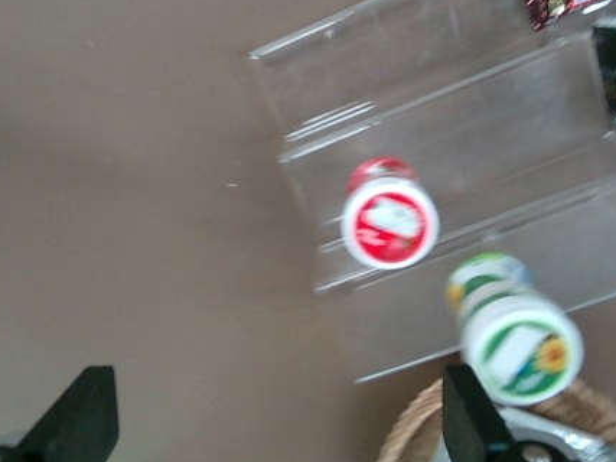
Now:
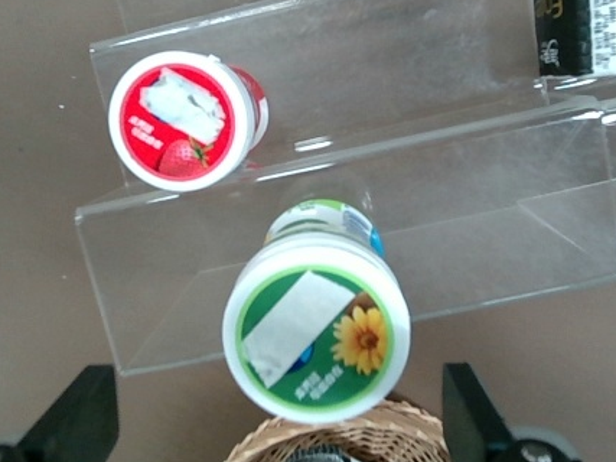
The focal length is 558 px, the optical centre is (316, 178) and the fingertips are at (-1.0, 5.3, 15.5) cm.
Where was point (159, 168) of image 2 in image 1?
[384, 257]
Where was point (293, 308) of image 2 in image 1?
[513, 344]
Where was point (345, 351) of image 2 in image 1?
[543, 362]
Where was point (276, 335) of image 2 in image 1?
[506, 360]
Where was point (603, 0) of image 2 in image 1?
out of view
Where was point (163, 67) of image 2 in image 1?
[377, 196]
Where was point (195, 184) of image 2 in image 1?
[408, 262]
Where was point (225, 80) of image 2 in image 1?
[416, 195]
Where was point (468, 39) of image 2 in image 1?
[554, 109]
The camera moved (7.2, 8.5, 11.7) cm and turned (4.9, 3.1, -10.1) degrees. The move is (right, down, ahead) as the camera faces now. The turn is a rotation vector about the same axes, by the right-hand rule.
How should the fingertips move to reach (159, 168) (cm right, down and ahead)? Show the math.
In image 1: (384, 257)
Lens distortion: small
Corrected for the turn = (384, 257) rotated by (-4.9, -3.1, 10.1) degrees = (335, 314)
Disparity in x = 335 − 159 = 176 px
Pixels from centre = 335 − 316 = 19 px
Depth = (focal length × move right − pixels from centre × move ahead) ÷ disparity = (558 × 7.2 − 19 × 11.7) ÷ 176 = (4017.6 − 222.3) ÷ 176 = 3795.3 ÷ 176 = 21.6 cm
Right of the camera = (x − centre x) × depth ÷ focal length = (159 − 316) × 21.6 ÷ 558 = -6.1 cm
Down from the camera = (y − centre y) × depth ÷ focal length = (168 − 178) × 21.6 ÷ 558 = -0.4 cm
Offset = (right, down, depth) − fingertips = (-6.1, -0.4, 21.6) − (-1.0, 5.3, 15.5) = (-5.1, -5.7, 6.1) cm
Between the fingers? no
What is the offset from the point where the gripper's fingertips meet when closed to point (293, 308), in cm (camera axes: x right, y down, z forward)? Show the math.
In image 1: (513, 344)
Lens distortion: small
Corrected for the turn = (513, 344) rotated by (-4.9, -3.1, 10.1) degrees = (449, 424)
Disparity in x = 449 − 293 = 156 px
Pixels from centre = 449 − 316 = 133 px
Depth = (focal length × move right − pixels from centre × move ahead) ÷ disparity = (558 × 7.2 − 133 × 11.7) ÷ 156 = (4017.6 − 1556.1) ÷ 156 = 2461.5 ÷ 156 = 15.8 cm
Right of the camera = (x − centre x) × depth ÷ focal length = (293 − 316) × 15.8 ÷ 558 = -0.7 cm
Down from the camera = (y − centre y) × depth ÷ focal length = (308 − 178) × 15.8 ÷ 558 = 3.7 cm
Offset = (right, down, depth) − fingertips = (-0.7, 3.7, 15.8) − (-1.0, 5.3, 15.5) = (0.3, -1.6, 0.3) cm
Between the fingers? maybe
